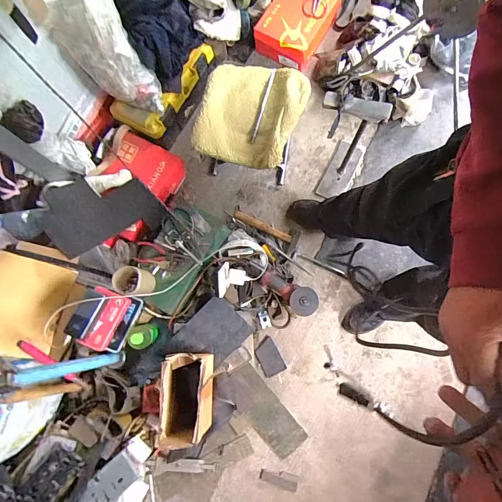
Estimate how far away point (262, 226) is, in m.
1.20
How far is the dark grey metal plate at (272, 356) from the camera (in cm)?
113.0
